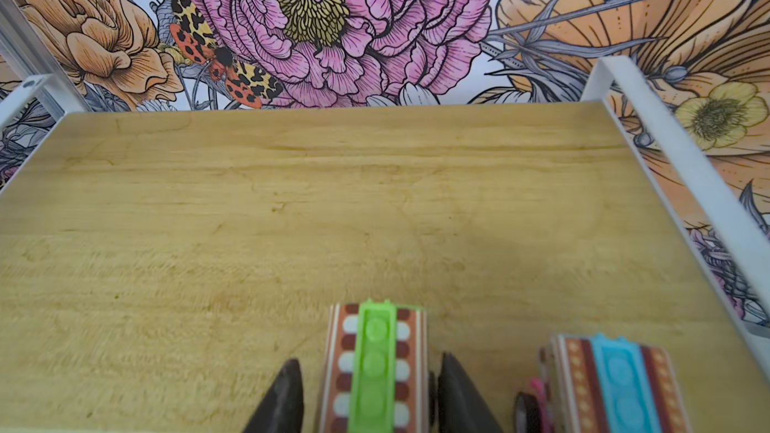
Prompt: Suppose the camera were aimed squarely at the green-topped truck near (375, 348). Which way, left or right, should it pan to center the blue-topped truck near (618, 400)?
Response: right

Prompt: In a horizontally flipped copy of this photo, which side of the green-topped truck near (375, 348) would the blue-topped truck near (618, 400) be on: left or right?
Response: left

